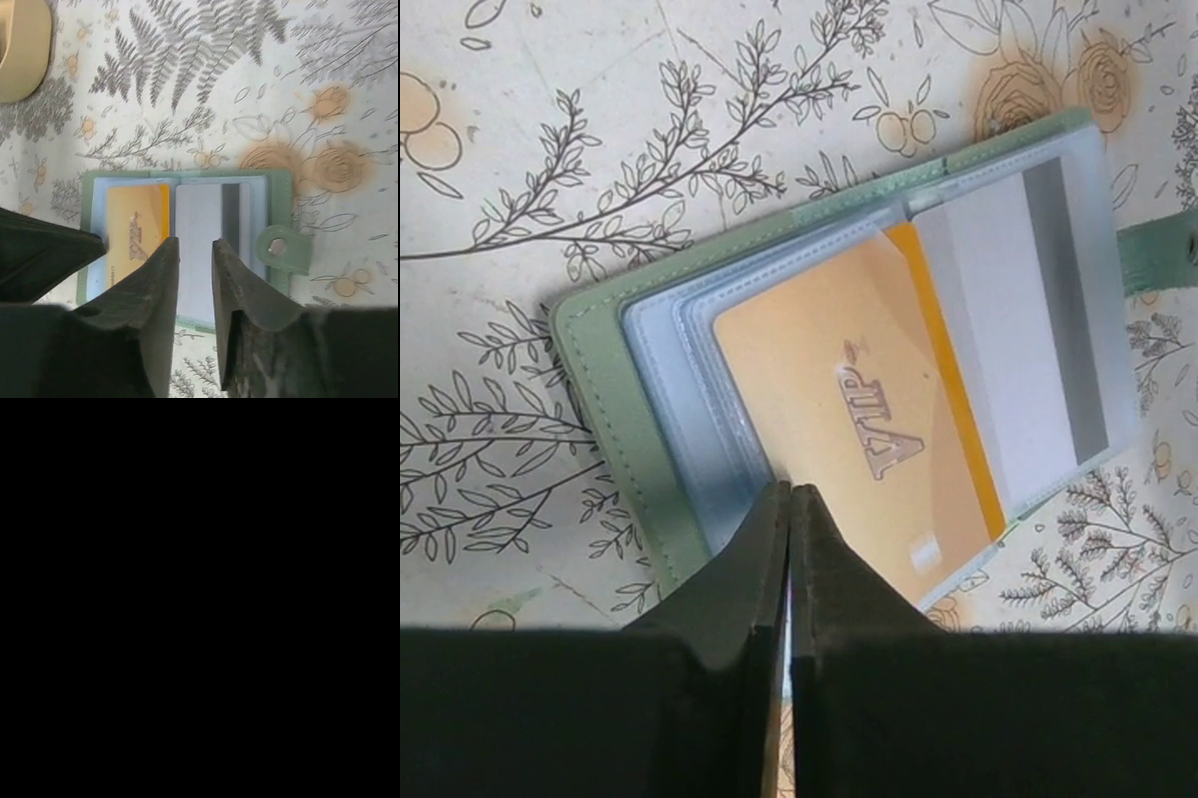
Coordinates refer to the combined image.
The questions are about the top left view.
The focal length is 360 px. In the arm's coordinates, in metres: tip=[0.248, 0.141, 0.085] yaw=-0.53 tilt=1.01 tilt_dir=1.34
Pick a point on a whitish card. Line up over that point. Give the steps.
Whitish card: pixel (202, 236)
Where the gripper would land: (254, 240)
Gap right in the picture ≈ -0.029 m
Gap up in the picture ≈ 0.003 m
Picture right, in the arm's axes = (cos(yaw), sin(yaw)) = (cos(-0.53), sin(-0.53)) = (0.863, -0.506)
Picture up, in the arm's axes = (-sin(yaw), cos(yaw)) = (0.506, 0.863)
Move = gap right · picture right + gap up · picture up = -0.029 · (0.863, -0.506) + 0.003 · (0.506, 0.863) = (-0.024, 0.017) m
Target = tip + move = (0.248, 0.141) + (-0.024, 0.017) = (0.224, 0.158) m
Distance to move = √((-0.024)² + 0.017²) = 0.029 m
Lined up to begin with (within 0.02 m)? 0.029 ≥ 0.02, so no
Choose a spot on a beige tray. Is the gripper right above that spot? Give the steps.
Beige tray: pixel (31, 50)
Where the gripper would land: (254, 240)
Gap right in the picture ≈ -0.174 m
Gap up in the picture ≈ 0.153 m
Picture right, in the arm's axes = (cos(yaw), sin(yaw)) = (cos(-0.53), sin(-0.53)) = (0.863, -0.506)
Picture up, in the arm's axes = (-sin(yaw), cos(yaw)) = (0.506, 0.863)
Move = gap right · picture right + gap up · picture up = -0.174 · (0.863, -0.506) + 0.153 · (0.506, 0.863) = (-0.073, 0.220) m
Target = tip + move = (0.248, 0.141) + (-0.073, 0.220) = (0.175, 0.361) m
Distance to move = √((-0.073)² + 0.220²) = 0.232 m
Lined up (within 0.02 m)? 0.232 ≥ 0.02, so no
